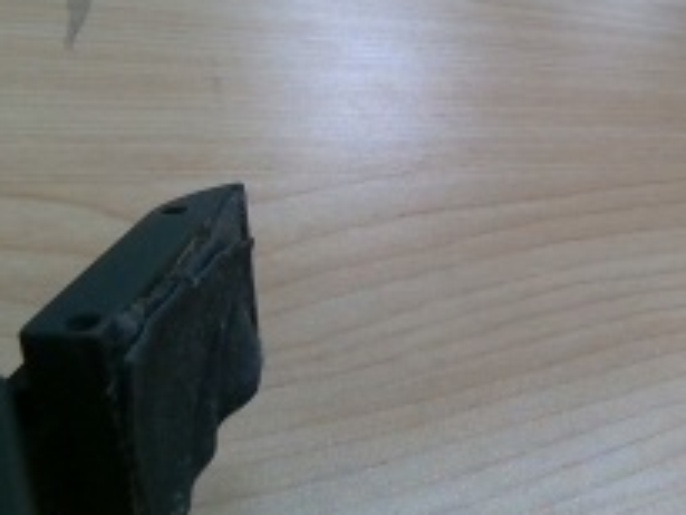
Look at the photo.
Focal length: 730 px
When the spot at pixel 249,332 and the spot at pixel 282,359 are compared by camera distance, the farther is the spot at pixel 282,359.
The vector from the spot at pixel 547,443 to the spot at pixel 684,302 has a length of 6 cm.
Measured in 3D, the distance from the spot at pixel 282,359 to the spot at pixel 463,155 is 8 cm.
